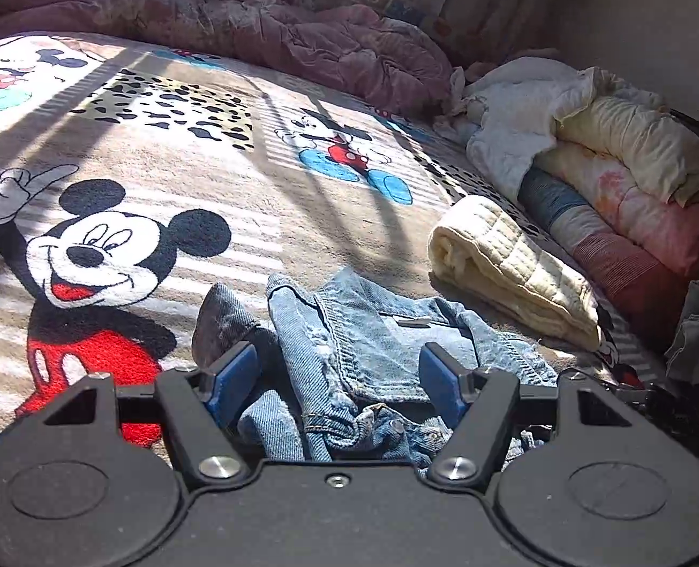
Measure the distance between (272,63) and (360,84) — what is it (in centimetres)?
28.3

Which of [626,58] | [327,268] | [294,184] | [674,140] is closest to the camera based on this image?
[327,268]

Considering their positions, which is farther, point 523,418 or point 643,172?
point 643,172

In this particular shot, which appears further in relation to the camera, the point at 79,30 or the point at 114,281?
the point at 79,30

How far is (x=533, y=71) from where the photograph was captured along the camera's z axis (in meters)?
0.987

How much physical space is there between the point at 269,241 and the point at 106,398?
273mm

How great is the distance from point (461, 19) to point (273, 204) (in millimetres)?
1499

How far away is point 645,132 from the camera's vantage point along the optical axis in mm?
592

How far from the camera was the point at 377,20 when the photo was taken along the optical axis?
121.6 cm

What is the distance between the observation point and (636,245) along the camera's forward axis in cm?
63.1

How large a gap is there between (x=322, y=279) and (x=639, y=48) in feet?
5.410

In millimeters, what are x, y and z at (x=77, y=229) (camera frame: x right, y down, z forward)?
(-207, -38, 252)

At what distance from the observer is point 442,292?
39.6cm

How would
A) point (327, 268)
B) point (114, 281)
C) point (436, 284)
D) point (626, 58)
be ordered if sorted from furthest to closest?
point (626, 58), point (436, 284), point (327, 268), point (114, 281)

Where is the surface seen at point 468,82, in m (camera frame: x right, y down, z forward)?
(0.455, -0.750, 1.326)

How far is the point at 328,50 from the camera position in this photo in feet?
3.697

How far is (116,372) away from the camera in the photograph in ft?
0.607

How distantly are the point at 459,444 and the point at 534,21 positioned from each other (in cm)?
193.7

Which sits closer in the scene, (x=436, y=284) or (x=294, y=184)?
(x=436, y=284)

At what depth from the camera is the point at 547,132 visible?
0.805m

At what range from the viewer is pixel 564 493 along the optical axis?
50 millimetres

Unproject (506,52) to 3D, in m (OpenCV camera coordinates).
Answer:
(0.708, -1.011, 1.456)

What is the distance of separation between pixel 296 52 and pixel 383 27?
15.49 inches
